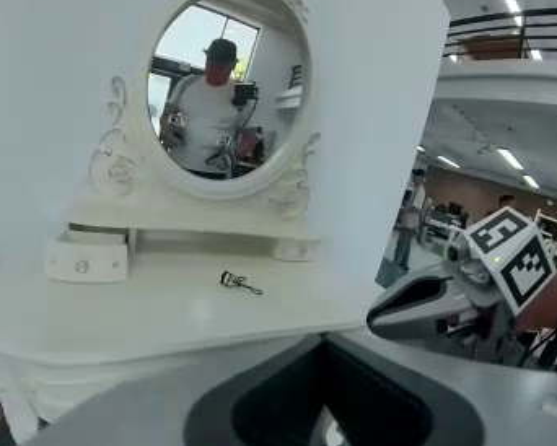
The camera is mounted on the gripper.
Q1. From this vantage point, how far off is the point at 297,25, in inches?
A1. About 27.2in.

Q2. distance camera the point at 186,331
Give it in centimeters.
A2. Estimated at 45.4cm.

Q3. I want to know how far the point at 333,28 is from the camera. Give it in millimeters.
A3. It's 756mm away.

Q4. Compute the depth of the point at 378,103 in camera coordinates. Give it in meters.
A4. I'd say 0.963m.

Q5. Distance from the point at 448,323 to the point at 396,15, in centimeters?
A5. 129.3cm or so.

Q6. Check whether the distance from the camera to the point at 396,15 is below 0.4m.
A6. No.

